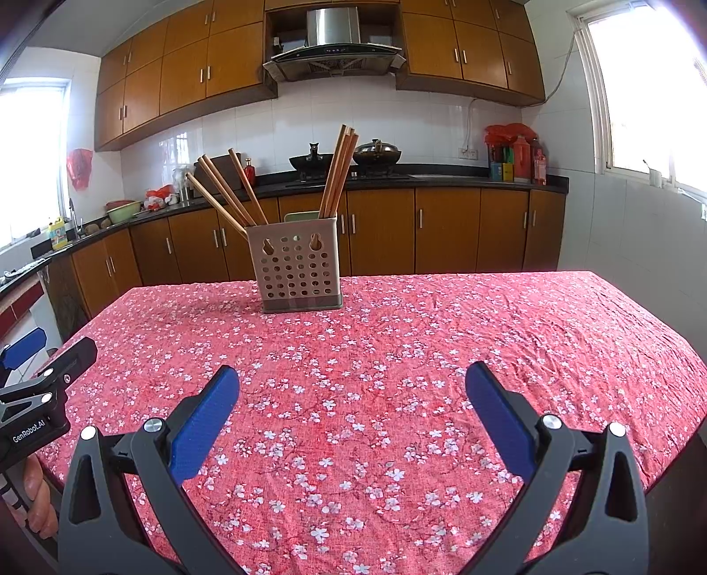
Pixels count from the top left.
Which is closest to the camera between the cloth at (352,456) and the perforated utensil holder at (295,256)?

The cloth.

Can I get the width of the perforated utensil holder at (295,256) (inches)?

4.9 inches.

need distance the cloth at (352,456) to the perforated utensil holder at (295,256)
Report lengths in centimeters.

27.1 centimeters.

